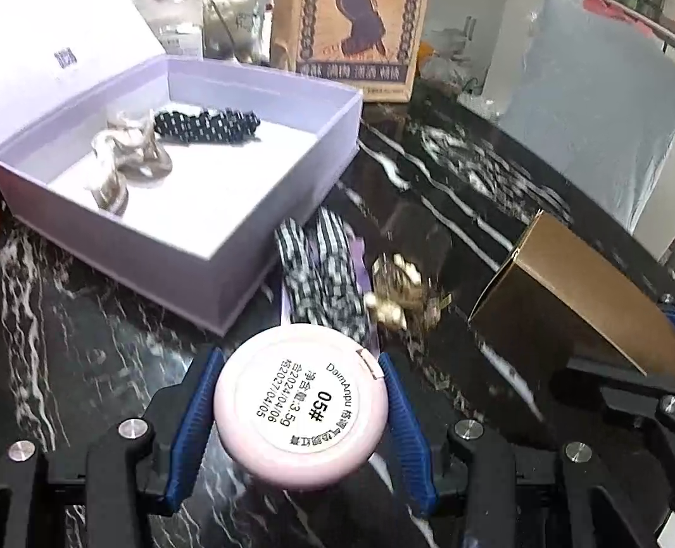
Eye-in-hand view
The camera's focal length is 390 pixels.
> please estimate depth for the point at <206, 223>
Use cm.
It's roughly 25.3 cm from the lens.
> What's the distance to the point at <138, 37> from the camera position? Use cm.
Around 30.5 cm.
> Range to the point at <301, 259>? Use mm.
Around 196 mm.
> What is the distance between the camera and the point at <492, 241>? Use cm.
Roughly 28.3 cm from the viewpoint.
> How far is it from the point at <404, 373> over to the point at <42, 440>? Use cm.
I get 17.8 cm.
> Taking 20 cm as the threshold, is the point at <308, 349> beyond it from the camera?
No
